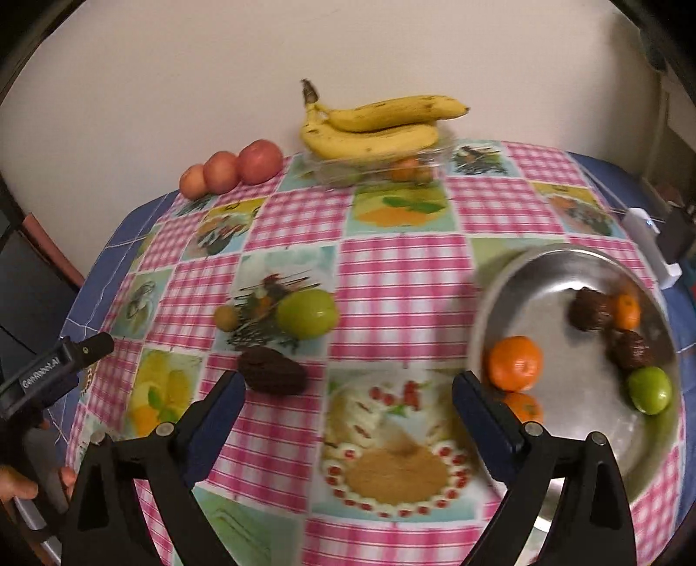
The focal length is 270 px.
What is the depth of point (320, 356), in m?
0.212
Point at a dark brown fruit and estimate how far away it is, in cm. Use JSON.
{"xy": [272, 372], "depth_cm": 18.5}
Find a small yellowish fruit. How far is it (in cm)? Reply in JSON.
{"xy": [226, 317], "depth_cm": 23.2}
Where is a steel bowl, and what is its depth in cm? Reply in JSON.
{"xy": [565, 270], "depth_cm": 18.0}
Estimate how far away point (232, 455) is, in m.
0.177
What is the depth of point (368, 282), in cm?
23.7
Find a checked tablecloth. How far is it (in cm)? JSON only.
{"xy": [391, 278], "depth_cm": 23.3}
